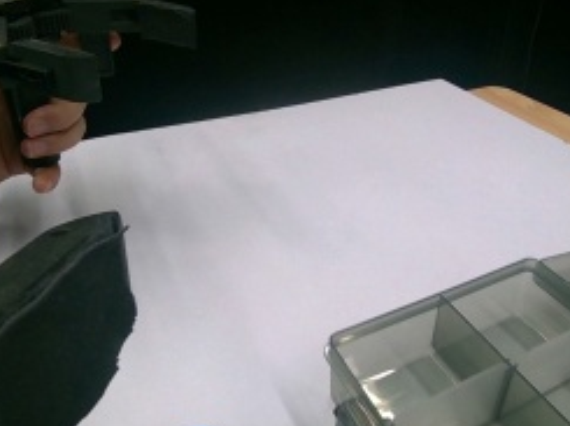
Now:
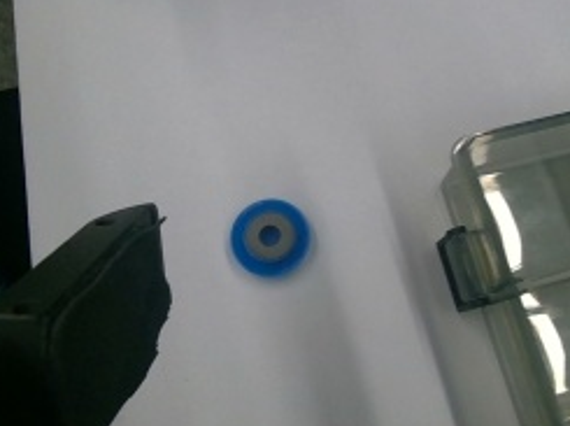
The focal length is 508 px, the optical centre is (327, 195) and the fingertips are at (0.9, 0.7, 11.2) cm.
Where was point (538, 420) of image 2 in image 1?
out of view
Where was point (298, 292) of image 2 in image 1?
out of view
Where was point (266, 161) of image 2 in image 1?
[189, 403]
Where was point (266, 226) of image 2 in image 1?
out of view
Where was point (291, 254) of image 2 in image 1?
out of view
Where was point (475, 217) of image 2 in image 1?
[349, 389]
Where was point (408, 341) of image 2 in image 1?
out of view
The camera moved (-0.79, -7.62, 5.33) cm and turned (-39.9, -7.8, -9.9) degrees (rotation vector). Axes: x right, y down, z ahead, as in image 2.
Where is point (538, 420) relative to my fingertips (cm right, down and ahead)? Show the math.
Match in image 1: out of view, so can't triangulate
Depth by eye ≈ 14.5 cm
Right of the camera = (x - centre x) × depth / focal length = (538 - 327) × 14.5 / 508 = 6.0 cm
Down from the camera = (y - centre y) × depth / focal length = (420 - 195) × 14.5 / 508 = 6.4 cm
From the fingertips = (right, down, depth) - fingertips = (6.0, 6.4, 14.5) - (0.9, 0.7, 11.2) = (5.1, 5.7, 3.3) cm
Would the fingertips close on that exact spot? no
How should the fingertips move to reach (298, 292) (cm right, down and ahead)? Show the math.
Match in image 1: out of view, so can't triangulate
Depth by eye ≈ 18.7 cm
Right of the camera = (x - centre x) × depth / focal length = (298 - 327) × 18.7 / 508 = -1.1 cm
Down from the camera = (y - centre y) × depth / focal length = (292 - 195) × 18.7 / 508 = 3.6 cm
From the fingertips = (right, down, depth) - fingertips = (-1.1, 3.6, 18.7) - (0.9, 0.7, 11.2) = (-2.0, 2.9, 7.5) cm
Would the fingertips close on that exact spot? no
